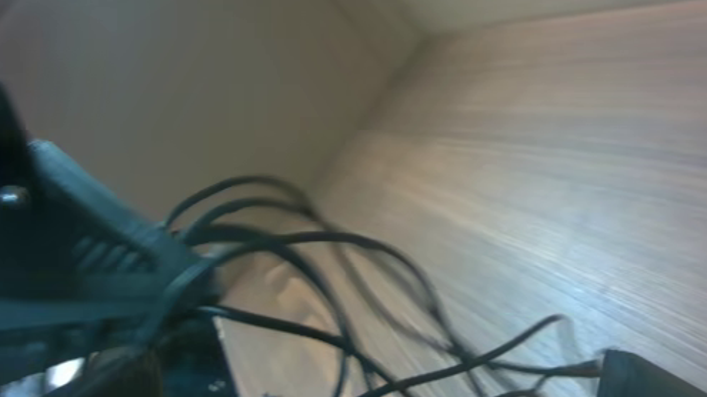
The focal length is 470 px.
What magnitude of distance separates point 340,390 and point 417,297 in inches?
6.02

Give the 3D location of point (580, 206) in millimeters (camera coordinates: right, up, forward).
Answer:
(245, -9, 481)

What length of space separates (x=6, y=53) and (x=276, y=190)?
20.55 inches

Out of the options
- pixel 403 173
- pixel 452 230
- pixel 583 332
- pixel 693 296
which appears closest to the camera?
pixel 693 296

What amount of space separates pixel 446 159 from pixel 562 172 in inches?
8.62

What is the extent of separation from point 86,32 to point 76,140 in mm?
195

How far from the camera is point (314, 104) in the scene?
1.02 metres

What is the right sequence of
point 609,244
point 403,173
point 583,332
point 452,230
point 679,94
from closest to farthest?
point 583,332 < point 609,244 < point 679,94 < point 452,230 < point 403,173

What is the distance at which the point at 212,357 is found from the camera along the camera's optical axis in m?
2.16

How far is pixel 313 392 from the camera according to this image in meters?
0.62

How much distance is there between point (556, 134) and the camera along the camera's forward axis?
0.57m

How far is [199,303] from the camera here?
0.13 metres

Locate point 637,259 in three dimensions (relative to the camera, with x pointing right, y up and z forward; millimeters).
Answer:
(259, -55, 401)

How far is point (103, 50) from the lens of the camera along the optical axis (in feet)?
2.84

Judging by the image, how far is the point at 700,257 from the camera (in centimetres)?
36.1

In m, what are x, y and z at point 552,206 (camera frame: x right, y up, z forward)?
(0.226, -0.009, 0.511)

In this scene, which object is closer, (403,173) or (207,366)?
(403,173)

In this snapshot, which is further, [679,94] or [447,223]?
[447,223]

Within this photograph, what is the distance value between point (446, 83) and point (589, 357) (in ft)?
1.98

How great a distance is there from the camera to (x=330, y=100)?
1034mm

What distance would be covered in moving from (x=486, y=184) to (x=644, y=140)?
199 millimetres

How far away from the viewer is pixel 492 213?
573 millimetres

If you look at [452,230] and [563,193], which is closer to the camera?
[563,193]
